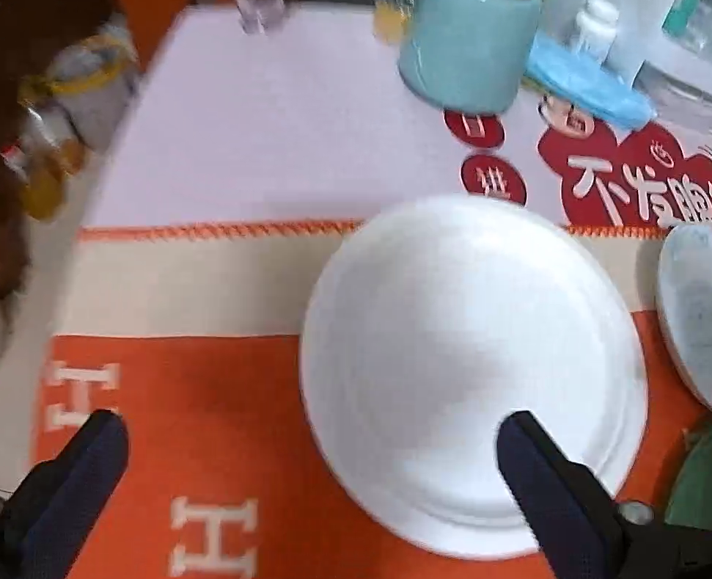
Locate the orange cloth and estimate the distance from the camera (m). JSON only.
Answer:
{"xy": [237, 415], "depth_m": 0.235}

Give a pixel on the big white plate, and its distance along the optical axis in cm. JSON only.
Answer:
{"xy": [465, 349], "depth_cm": 27.0}

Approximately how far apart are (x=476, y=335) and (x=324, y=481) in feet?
0.418

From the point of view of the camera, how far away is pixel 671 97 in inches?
14.80

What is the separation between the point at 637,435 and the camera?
0.245 m

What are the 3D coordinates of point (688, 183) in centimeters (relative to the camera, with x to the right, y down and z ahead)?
(36.9, -11.4, 38.6)

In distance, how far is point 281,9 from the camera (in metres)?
0.385

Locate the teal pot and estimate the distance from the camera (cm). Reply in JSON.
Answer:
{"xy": [468, 34], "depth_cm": 29.5}

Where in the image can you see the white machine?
(707,4)

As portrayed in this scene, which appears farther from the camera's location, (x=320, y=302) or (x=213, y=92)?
(x=213, y=92)

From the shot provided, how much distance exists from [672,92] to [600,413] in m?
0.365

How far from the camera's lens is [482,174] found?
338 mm

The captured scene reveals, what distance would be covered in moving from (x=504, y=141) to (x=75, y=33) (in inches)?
59.29

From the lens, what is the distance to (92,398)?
226mm

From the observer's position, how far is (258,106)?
345mm

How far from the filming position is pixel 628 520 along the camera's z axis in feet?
0.226

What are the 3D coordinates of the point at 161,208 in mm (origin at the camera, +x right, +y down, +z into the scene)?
(-134, -57, 290)

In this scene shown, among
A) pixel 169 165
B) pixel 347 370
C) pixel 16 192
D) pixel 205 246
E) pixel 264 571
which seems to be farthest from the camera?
pixel 16 192

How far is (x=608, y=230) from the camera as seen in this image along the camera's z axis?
33.2 centimetres

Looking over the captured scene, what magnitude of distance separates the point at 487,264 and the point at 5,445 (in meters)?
1.169

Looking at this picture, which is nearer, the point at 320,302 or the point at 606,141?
the point at 320,302
